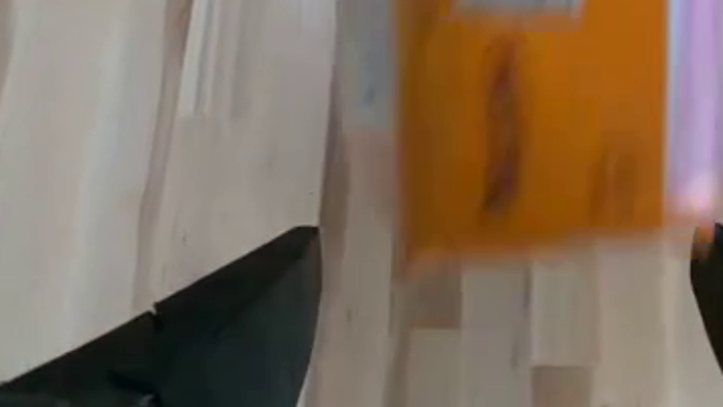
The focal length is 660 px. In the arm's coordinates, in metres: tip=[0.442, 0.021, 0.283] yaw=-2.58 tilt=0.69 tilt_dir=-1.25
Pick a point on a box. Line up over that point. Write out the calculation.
Box: pixel (531, 15)
Where the gripper would land: (515, 250)
Error right in the image ≈ -0.012 m (as if seen from straight overhead; perspective puts the point's pixel right of the landing spot)
Error up in the image ≈ 0.017 m
Image right, in the arm's axes = (cos(yaw), sin(yaw)) = (cos(-2.58), sin(-2.58)) = (-0.846, -0.533)
Image up, in the arm's axes = (-sin(yaw), cos(yaw)) = (0.533, -0.846)
Move = error right × image right + error up × image up = -0.012 × (-0.846, -0.533) + 0.017 × (0.533, -0.846) = (0.019, -0.008) m
New position = tip + move = (0.442, 0.021) + (0.019, -0.008) = (0.461, 0.013) m
Distance to move = √(0.019² + (-0.008)²) = 0.021 m
Lined up before the move (within 0.02 m)? 0.021 ≥ 0.02, so no
